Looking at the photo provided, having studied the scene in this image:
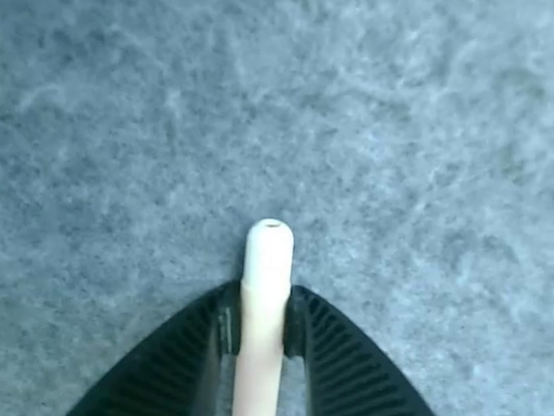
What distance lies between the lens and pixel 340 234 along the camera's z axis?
0.113 meters

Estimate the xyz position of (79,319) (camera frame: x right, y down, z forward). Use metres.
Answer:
(-0.053, 0.030, 0.124)

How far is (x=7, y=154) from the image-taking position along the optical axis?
0.353 ft

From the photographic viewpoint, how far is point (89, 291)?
120 millimetres

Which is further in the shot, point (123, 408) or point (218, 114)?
point (218, 114)

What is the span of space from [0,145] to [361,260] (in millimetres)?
91

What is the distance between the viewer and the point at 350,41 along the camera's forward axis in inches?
3.81

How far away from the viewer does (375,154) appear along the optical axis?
106 mm

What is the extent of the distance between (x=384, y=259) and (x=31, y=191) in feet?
0.291

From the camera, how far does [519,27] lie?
0.095m

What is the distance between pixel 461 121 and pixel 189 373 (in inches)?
3.14

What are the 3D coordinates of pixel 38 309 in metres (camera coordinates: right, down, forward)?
(-0.064, 0.027, 0.123)

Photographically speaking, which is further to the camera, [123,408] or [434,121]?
[434,121]

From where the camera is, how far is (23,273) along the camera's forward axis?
119 millimetres

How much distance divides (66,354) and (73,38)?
8.4 centimetres

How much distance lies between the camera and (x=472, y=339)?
12.3cm

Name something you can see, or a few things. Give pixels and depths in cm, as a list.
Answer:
- grey carpet [434, 120]: 10.2 cm
